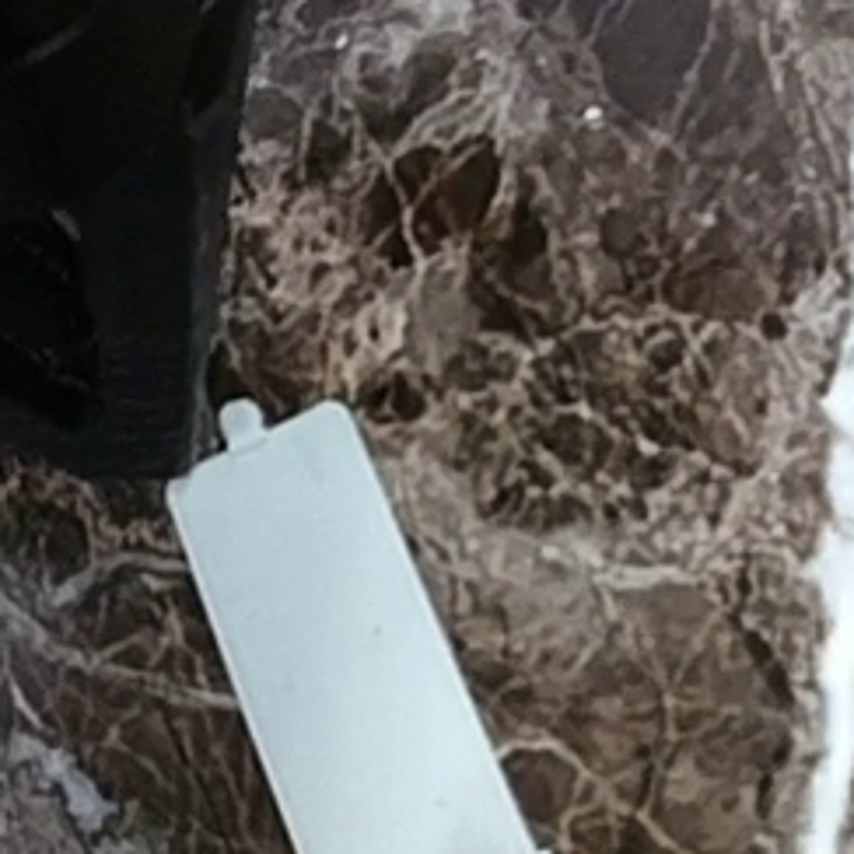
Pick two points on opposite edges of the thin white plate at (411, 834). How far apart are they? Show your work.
True size ≈ 2.3 cm
Edges: (251, 723), (442, 636)
Apparent size = √((442 − 251)² + (723 − 636)²) = 210 px
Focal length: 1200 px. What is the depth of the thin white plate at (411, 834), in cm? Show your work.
Distance = focal length × true size / apparent size = 1200 × 2.3 / 210 = 13.1 cm
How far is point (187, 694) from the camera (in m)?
0.132
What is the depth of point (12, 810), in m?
0.132
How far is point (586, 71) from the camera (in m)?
0.146
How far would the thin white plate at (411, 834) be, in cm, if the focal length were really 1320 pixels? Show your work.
Distance = focal length × true size / apparent size = 1320 × 2.3 / 210 = 14.5 cm
